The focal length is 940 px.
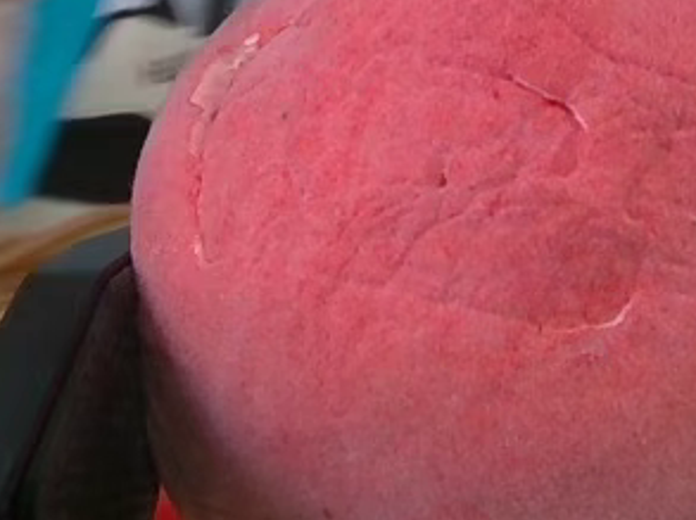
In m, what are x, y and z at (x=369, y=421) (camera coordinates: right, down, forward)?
(0.002, 0.012, 0.069)

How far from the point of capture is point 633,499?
6.8 cm

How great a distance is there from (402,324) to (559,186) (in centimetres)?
1.5

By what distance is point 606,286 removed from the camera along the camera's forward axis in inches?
2.66

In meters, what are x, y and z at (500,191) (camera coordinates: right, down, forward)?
(0.011, -0.005, 0.069)

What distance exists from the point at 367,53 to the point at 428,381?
2.6 centimetres

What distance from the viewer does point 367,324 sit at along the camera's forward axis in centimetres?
6.9

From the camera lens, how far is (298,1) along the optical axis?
79 millimetres

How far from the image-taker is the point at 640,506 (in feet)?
0.223

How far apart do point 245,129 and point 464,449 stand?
3.0 centimetres

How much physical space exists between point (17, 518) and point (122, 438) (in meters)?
0.018

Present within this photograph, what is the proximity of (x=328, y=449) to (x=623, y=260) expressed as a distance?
0.026 meters

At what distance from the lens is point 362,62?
0.073m

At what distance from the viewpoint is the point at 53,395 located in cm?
6.8

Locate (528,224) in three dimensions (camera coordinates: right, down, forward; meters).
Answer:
(0.013, -0.003, 0.068)

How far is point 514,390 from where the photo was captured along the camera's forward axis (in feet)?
0.219

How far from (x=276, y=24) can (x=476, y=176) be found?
23 mm

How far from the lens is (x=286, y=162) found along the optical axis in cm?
7.2
